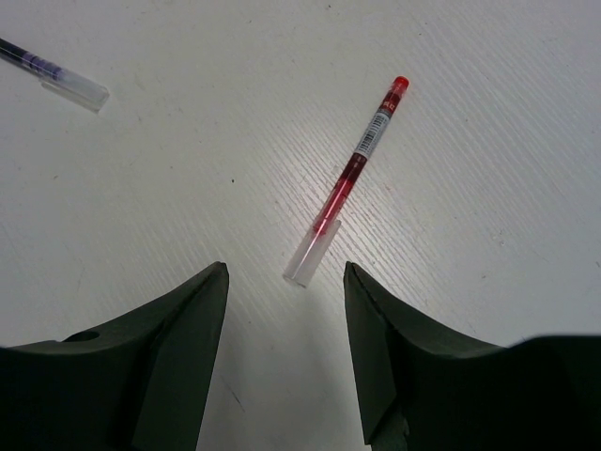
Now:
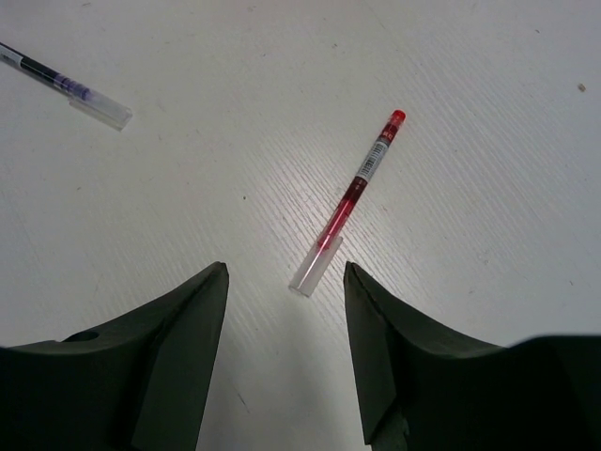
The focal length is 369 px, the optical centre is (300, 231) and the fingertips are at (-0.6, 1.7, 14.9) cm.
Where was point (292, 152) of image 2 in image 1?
[284, 129]
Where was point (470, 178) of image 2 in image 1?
[482, 151]
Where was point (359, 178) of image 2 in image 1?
[358, 155]
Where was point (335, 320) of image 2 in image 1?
[334, 311]
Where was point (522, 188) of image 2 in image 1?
[542, 159]
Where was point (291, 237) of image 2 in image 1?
[285, 222]
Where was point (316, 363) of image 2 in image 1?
[314, 357]
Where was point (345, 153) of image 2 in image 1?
[342, 127]
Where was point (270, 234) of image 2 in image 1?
[262, 219]
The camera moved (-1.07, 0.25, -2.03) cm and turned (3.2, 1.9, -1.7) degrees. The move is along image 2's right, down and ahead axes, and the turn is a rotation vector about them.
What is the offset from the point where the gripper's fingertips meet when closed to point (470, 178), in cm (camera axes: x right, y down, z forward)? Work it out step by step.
Match in image 1: (482, 151)
Lens distortion: small
Corrected for the turn = (482, 151) rotated by (-3.2, -1.9, 1.7) degrees = (467, 179)
Shift in x = 467 - 470 = -3 px, too small to triangulate
Depth: about 25.2 cm
Right of the camera = (x - centre x) * depth / focal length = (470 - 300) * 25.2 / 369 = 11.6 cm
Down from the camera = (y - centre y) * depth / focal length = (178 - 231) * 25.2 / 369 = -3.6 cm
Offset = (right, down, depth) - fingertips = (11.6, -3.6, 25.2) - (-0.6, 1.7, 14.9) = (12.2, -5.3, 10.3) cm
Between the fingers? no
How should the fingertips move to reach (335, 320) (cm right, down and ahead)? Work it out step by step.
Match in image 1: (334, 311)
Lens distortion: small
Corrected for the turn = (334, 311) rotated by (-3.2, -1.9, 1.7) degrees = (319, 333)
Shift in x = 319 - 335 = -16 px
Pixels from centre = 319 - 300 = 19 px
Depth = (focal length * move right - pixels from centre * move ahead) / shift = (369 * (-1.07) - 19 * (-2.03)) / (-16) = (-394.83 - (-38.57)) / (-16) = -356.26 / (-16) = 22.3 cm
Right of the camera = (x - centre x) * depth / focal length = (335 - 300) * 22.3 / 369 = 2.1 cm
Down from the camera = (y - centre y) * depth / focal length = (320 - 231) * 22.3 / 369 = 5.4 cm
Offset = (right, down, depth) - fingertips = (2.1, 5.4, 22.3) - (-0.6, 1.7, 14.9) = (2.7, 3.7, 7.4) cm
Between the fingers? no
